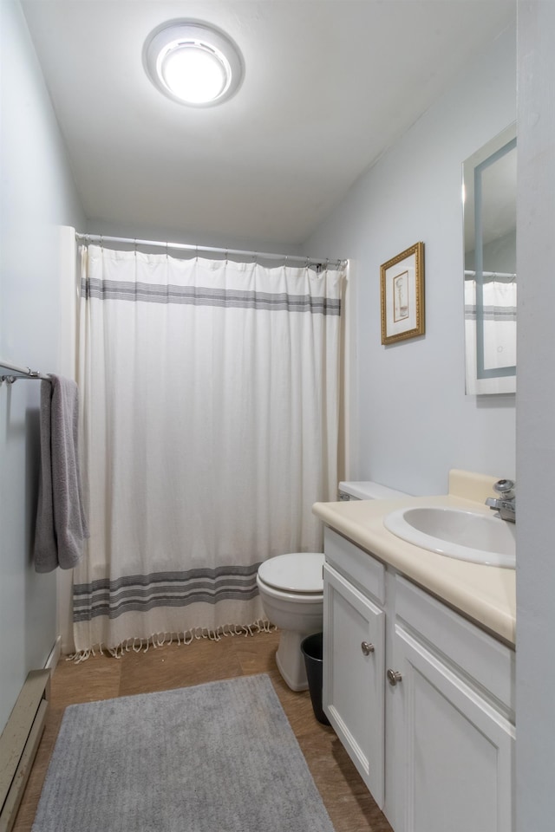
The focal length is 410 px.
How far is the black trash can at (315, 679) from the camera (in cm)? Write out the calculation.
Endpoints: (312, 634), (319, 722)
Real span ≈ 33.3 cm
Span in the image = √((319 - 312)² + (722 - 634)²) = 88 px
Depth = focal length × real span / span in the image = 410 × 33.3 / 88 = 155.1 cm
